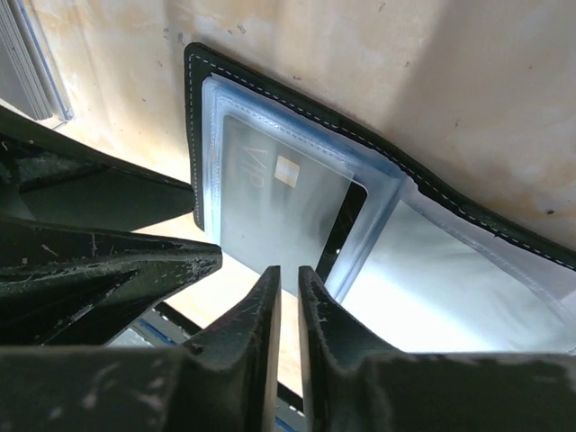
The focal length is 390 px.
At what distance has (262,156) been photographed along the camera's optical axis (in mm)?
135

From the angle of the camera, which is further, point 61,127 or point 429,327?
point 61,127

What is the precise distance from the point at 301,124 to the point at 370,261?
5.5 centimetres

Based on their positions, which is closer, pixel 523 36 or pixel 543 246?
pixel 523 36

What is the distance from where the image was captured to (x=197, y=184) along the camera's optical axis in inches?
6.89

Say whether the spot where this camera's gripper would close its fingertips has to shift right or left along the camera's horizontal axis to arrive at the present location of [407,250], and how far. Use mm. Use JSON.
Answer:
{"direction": "right", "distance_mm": 38}

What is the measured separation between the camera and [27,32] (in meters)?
0.182

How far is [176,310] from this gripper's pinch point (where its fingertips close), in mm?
240

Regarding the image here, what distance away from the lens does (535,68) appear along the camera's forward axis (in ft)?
0.268

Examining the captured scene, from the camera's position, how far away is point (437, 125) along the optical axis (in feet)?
0.336

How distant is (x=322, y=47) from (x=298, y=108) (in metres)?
0.020

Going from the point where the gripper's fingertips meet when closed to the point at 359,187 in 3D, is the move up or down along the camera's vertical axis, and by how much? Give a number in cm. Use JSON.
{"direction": "up", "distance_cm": 3.0}

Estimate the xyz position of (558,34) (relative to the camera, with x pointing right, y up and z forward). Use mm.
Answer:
(54, 36, 76)

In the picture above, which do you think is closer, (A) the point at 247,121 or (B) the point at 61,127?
(A) the point at 247,121

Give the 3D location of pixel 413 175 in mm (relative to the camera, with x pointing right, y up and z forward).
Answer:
(36, 12, 111)

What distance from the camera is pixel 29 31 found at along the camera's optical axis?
18.2cm

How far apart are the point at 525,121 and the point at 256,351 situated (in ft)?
0.262

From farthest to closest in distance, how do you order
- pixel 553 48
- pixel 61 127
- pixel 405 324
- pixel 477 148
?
pixel 61 127
pixel 405 324
pixel 477 148
pixel 553 48

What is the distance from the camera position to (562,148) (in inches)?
3.48

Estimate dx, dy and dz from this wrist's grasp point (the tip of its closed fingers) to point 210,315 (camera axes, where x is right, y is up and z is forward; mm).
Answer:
(-63, -58, 163)

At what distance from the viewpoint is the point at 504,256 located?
106 millimetres

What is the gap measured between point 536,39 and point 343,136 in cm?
5.4

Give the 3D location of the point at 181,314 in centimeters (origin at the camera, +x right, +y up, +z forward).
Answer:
(-9.6, -8.9, 35.4)

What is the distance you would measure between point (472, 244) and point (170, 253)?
9.3 cm

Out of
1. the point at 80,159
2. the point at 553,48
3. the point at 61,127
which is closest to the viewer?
the point at 553,48

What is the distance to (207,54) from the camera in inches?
5.09

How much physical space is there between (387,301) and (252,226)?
63mm
